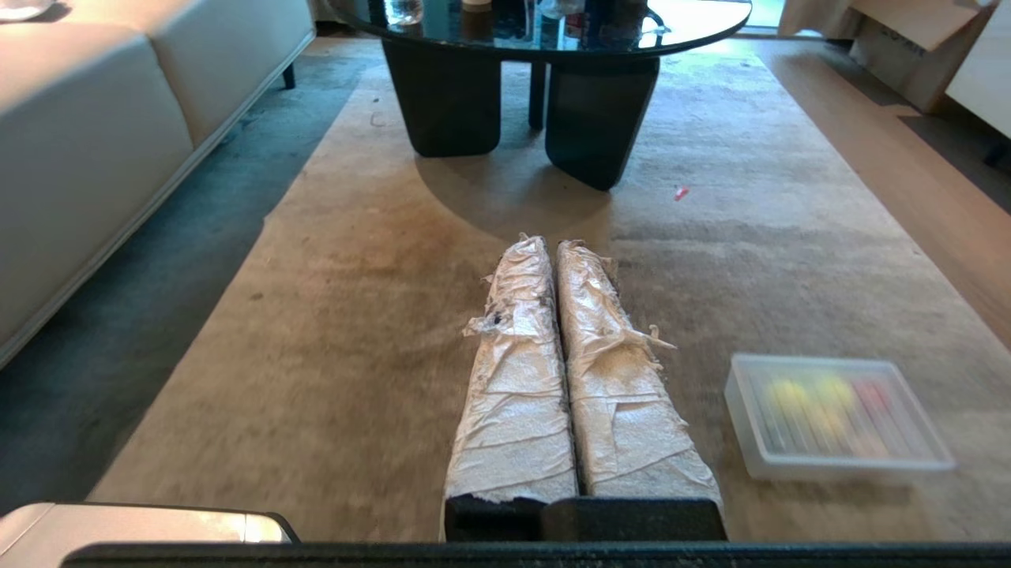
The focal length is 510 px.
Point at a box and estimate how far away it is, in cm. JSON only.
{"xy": [830, 419], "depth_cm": 75.9}
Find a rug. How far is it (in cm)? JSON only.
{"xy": [296, 427], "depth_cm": 79.1}
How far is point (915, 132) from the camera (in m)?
1.564
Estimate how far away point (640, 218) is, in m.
1.200
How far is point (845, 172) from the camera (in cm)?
138.2
